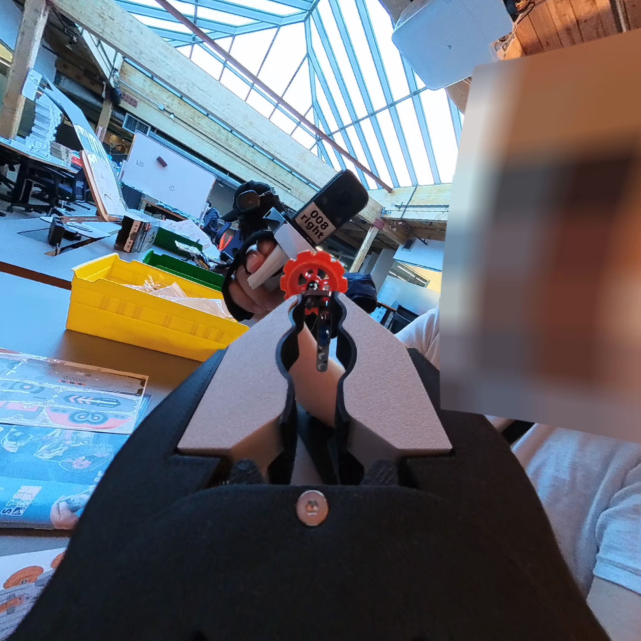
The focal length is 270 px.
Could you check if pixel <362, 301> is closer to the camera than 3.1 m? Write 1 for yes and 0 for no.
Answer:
1
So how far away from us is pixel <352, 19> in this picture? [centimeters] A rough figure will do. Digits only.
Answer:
486
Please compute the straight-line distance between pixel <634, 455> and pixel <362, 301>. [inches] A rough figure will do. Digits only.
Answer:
44
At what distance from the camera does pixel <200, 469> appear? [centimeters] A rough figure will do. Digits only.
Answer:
6
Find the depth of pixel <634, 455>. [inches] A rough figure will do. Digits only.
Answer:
10
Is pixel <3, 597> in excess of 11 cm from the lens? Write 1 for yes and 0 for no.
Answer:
1
